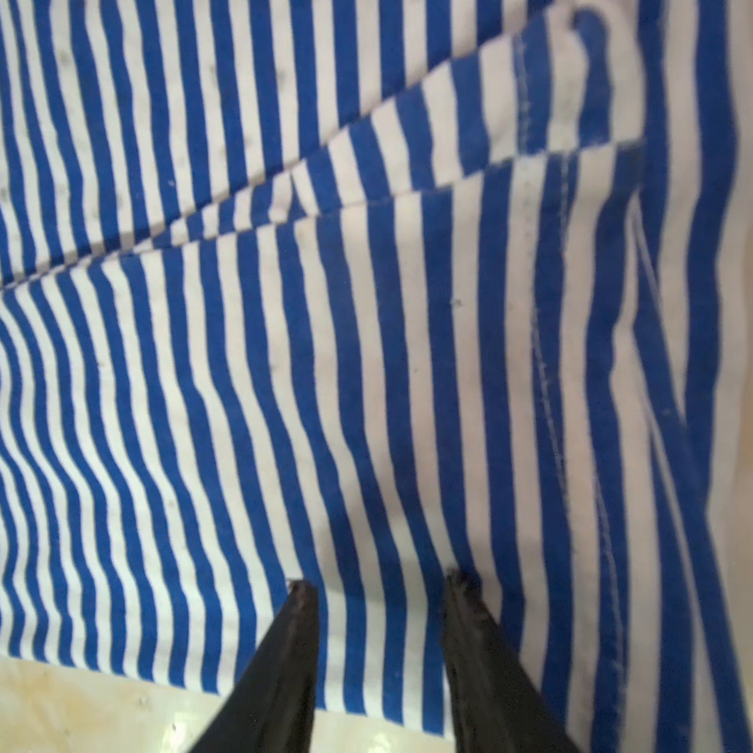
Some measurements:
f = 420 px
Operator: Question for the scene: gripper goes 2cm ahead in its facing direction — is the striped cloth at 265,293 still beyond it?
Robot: Yes.
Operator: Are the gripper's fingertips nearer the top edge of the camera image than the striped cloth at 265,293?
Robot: No.
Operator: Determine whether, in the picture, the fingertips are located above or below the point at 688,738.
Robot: Above.
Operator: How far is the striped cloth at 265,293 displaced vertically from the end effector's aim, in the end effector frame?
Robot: Up: 5.6cm.
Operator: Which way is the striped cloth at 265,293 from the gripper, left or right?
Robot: Left.
